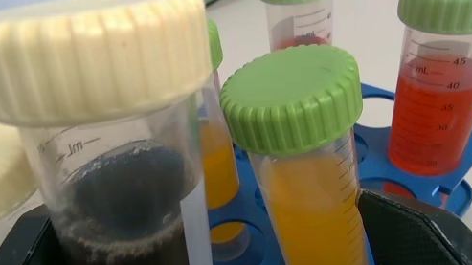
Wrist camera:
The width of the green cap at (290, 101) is 32 mm.
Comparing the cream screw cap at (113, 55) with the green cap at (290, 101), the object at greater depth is the green cap.
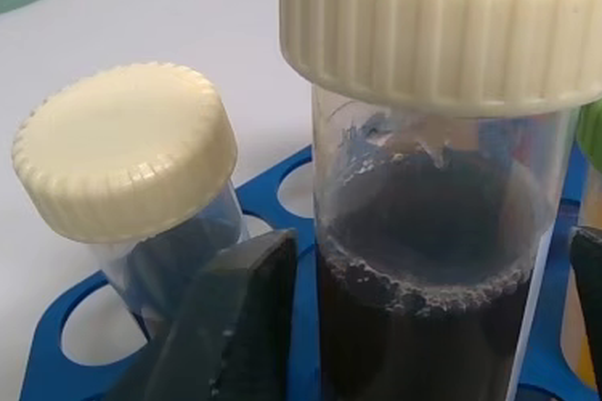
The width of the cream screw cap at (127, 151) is 33 mm.
